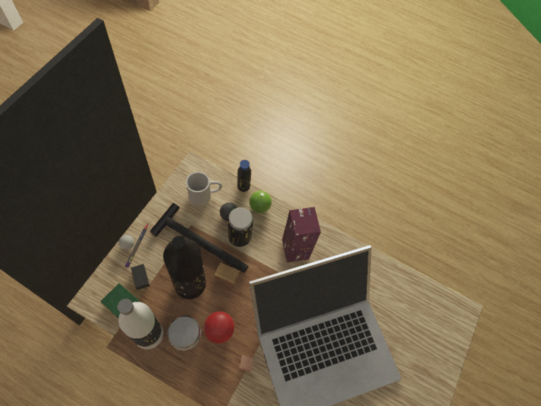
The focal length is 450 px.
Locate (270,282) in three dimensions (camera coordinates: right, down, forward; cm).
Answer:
(-0.1, 19.4, 111.3)

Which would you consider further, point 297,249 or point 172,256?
point 297,249

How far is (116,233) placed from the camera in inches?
71.56

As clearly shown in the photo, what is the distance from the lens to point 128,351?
1.181m

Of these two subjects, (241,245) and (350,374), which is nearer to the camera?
(350,374)

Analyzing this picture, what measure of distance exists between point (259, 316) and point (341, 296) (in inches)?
9.24

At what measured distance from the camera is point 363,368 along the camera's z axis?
1.194 meters

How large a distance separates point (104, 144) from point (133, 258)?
1.294ft

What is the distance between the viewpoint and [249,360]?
3.815ft

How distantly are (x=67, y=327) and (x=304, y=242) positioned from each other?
1.263 m

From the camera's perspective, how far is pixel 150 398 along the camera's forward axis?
1817mm

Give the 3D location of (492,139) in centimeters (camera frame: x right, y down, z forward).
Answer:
(124.6, -35.8, 254.5)

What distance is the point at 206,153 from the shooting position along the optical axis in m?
2.361

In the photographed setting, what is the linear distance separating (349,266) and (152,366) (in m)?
0.571

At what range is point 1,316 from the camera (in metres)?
1.917

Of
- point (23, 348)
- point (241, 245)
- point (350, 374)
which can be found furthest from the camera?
point (23, 348)

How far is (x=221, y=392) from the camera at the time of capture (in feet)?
3.781

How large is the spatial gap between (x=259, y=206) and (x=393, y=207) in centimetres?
115.8

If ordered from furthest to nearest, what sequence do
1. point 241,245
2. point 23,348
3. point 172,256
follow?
point 23,348 > point 241,245 > point 172,256

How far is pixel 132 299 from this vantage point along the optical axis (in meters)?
1.207

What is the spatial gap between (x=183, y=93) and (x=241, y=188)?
132.1 cm

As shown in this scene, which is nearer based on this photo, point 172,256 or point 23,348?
point 172,256

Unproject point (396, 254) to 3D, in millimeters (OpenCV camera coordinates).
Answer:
(609, 246, 2183)
